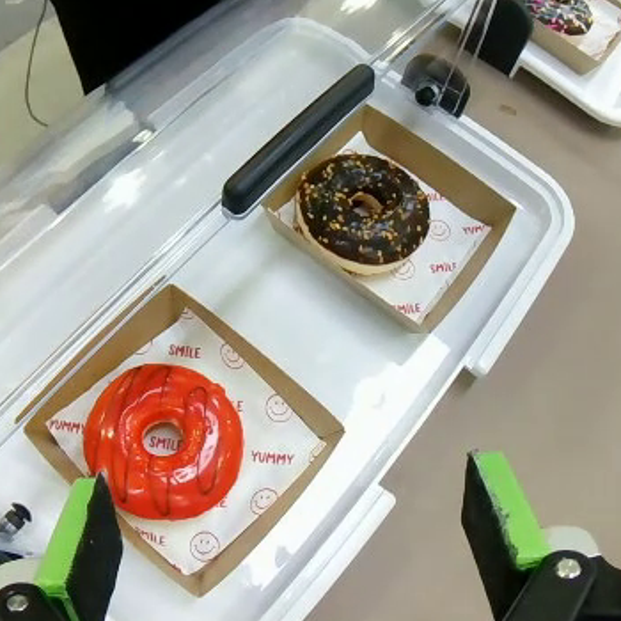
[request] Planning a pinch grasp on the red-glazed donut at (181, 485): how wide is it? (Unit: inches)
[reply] About 4 inches.
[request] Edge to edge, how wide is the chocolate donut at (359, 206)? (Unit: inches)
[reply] About 4 inches.
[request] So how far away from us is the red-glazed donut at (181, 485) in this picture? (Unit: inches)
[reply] About 13 inches.
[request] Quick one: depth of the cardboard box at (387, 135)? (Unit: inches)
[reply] About 19 inches.
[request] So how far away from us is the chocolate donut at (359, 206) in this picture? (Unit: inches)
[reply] About 17 inches.
